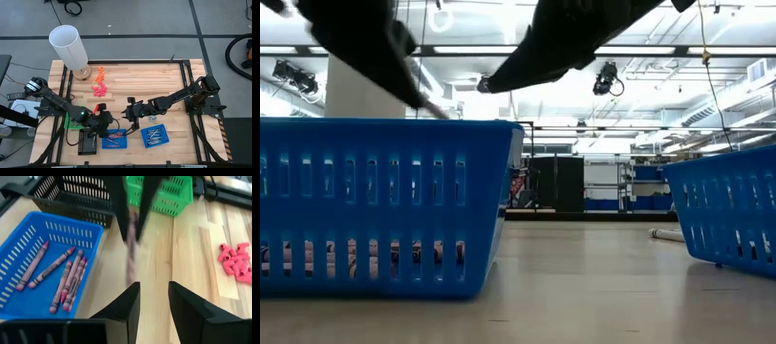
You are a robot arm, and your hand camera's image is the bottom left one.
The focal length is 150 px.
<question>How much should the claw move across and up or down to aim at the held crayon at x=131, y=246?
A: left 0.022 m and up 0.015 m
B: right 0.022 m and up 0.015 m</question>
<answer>A: left 0.022 m and up 0.015 m</answer>
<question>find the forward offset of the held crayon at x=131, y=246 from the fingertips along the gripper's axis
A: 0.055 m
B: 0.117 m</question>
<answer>A: 0.055 m</answer>
